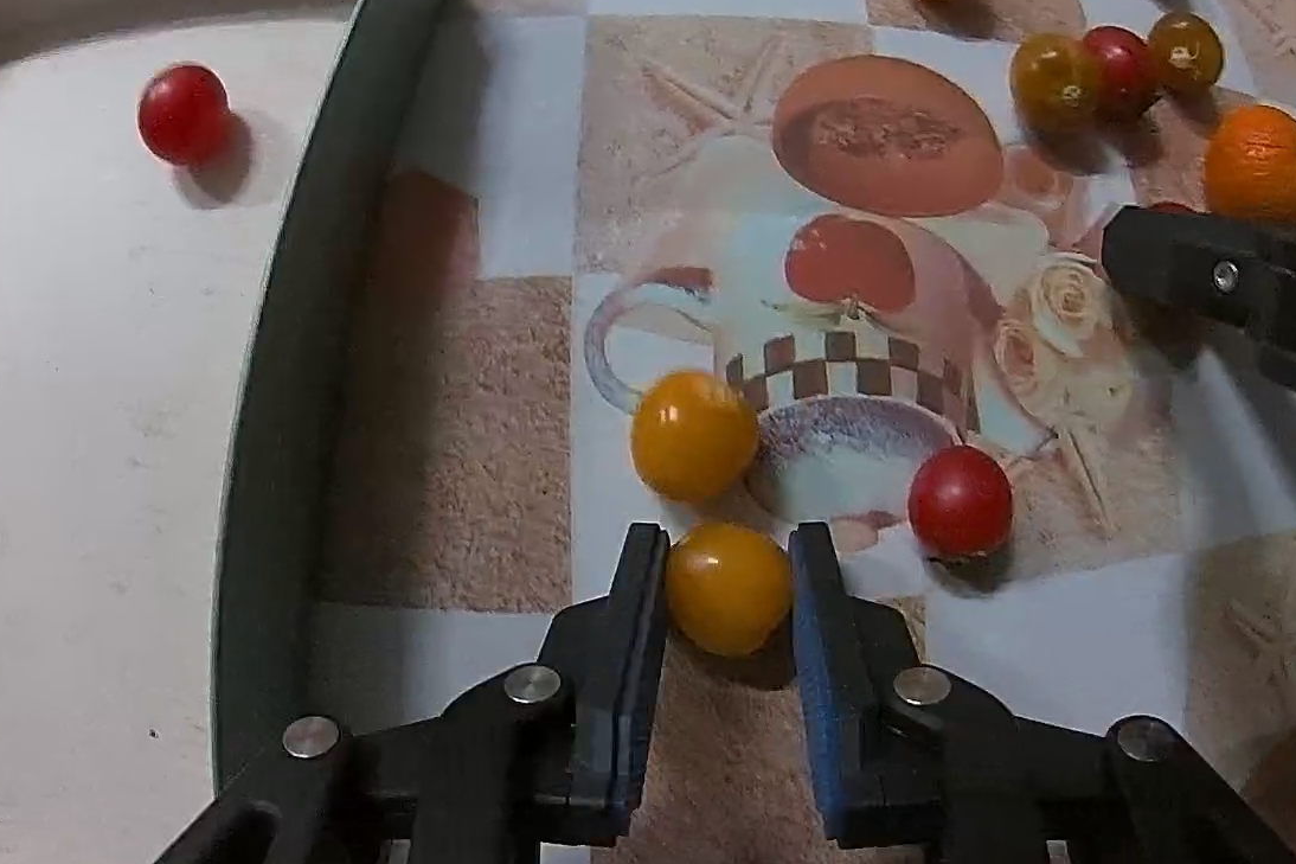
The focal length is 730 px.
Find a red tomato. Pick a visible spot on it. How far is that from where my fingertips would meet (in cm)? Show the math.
Where the fingertips would meet: at (729, 547), depth ≈ 13.1 cm
Red tomato: at (962, 491), depth ≈ 12.1 cm
Forward = object depth - fingertip depth = 12.1 - 13.1 = -1.0 cm
Right of the fingertips ≈ 4.0 cm
Down from the fingertips ≈ -1.1 cm
Total distance = √(forward² + right² + down²) = √((-1.0)² + 4.0² + (-1.1)²) = 4.3 cm
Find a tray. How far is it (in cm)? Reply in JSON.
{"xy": [127, 561], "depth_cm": 10.9}
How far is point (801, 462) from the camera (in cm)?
13.5
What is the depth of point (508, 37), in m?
0.149
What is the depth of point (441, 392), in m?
0.130
